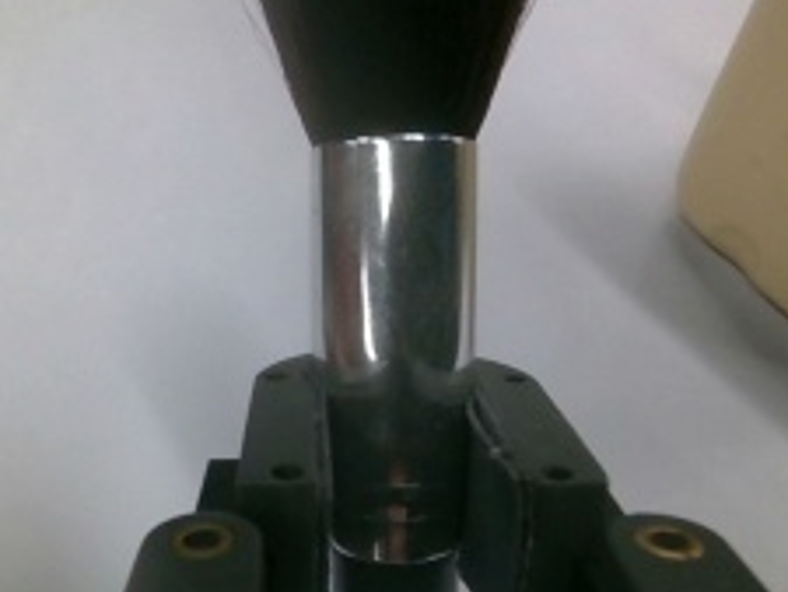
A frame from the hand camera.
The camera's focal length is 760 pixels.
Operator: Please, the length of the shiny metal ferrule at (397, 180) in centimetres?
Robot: 4.4 cm
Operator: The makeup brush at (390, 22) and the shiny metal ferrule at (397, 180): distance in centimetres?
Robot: 1.4 cm
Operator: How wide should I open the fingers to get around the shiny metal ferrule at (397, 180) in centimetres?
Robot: 1.5 cm
